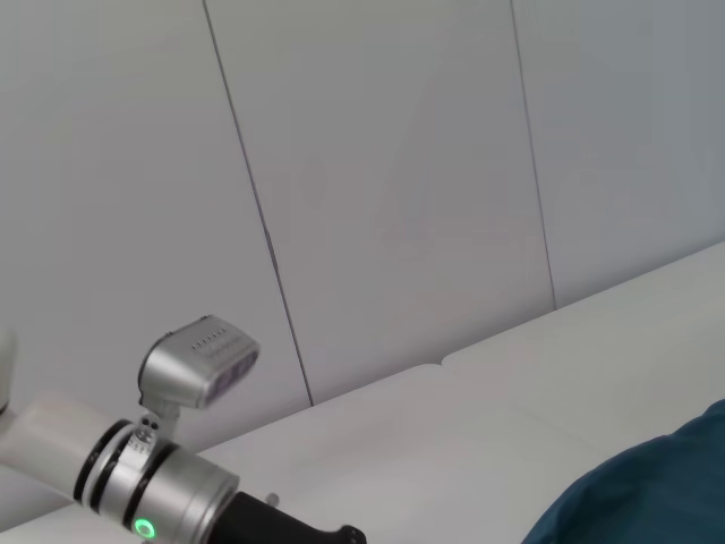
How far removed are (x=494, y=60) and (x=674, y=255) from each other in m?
0.470

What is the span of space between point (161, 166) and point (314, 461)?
1.175 ft

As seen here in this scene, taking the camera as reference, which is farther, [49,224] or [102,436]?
[49,224]

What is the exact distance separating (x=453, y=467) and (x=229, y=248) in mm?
350

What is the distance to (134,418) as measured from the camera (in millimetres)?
796

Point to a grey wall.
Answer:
[397, 170]

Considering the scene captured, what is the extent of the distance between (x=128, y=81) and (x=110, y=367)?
1.023ft

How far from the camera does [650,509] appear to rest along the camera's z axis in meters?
0.549

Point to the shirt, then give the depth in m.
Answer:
(646, 489), 0.574 m

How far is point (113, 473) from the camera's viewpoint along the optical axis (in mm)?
419

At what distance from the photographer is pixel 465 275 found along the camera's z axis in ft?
3.108

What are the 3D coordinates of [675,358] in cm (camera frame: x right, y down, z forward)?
(35.0, 9.7, 79.1)

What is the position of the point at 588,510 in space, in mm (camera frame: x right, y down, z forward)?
(177, 191, 560)

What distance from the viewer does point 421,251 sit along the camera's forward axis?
0.907 m

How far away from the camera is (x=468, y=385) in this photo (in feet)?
2.737

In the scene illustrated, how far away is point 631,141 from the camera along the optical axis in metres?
1.015

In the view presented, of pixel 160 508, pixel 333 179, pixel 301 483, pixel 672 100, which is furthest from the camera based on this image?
pixel 672 100

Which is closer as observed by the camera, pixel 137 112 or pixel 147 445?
pixel 147 445

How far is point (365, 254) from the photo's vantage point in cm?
87.1
